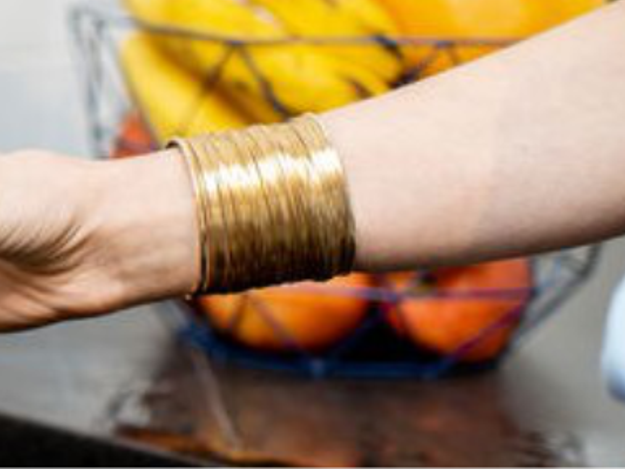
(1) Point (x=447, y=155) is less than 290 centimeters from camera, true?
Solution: yes
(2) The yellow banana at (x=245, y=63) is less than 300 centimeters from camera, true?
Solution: yes
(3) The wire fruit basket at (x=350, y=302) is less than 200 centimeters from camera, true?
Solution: yes
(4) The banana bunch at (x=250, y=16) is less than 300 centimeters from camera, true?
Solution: yes
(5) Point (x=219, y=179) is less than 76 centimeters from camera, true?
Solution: no
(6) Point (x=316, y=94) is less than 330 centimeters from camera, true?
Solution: yes
